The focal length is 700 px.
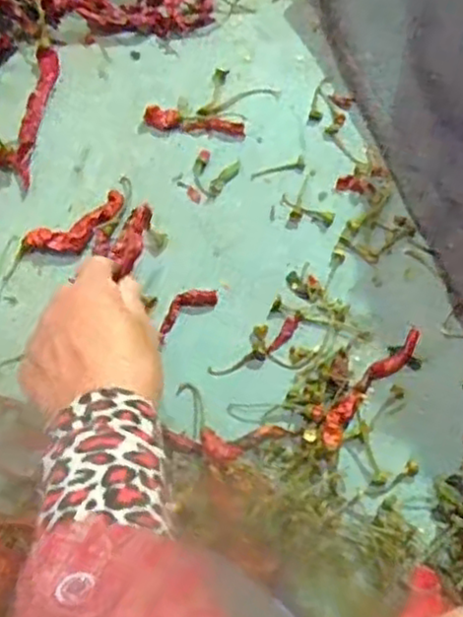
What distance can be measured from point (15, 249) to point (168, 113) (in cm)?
15.8

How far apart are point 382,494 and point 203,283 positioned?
0.184 metres

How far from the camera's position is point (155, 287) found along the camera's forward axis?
0.490 m

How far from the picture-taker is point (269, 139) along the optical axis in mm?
544

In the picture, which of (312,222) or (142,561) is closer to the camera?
(142,561)

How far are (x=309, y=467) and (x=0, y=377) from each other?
21.0 centimetres

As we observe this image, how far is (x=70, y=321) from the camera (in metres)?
0.343

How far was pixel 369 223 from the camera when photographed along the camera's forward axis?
1.706ft

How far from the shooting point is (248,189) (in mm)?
525

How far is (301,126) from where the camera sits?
550 millimetres

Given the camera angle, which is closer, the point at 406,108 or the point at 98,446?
the point at 98,446

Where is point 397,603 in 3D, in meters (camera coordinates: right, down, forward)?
(0.096, 0.171, 0.406)

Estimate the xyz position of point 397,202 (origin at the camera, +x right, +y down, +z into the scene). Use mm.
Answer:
(122, -78, 527)

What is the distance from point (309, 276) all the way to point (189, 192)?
110 mm

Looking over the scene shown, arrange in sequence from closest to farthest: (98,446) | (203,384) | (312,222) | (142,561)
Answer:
(142,561), (98,446), (203,384), (312,222)

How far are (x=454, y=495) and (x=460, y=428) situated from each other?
1.76 inches

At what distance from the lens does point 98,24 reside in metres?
0.569

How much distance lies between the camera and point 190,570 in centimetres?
26.5

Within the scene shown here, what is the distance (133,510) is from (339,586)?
0.631ft

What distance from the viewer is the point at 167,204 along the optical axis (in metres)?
0.516

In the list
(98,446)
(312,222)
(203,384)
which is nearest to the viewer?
(98,446)

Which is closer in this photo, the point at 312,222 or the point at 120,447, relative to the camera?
the point at 120,447

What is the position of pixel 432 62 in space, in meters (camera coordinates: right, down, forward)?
(0.149, -0.182, 0.535)
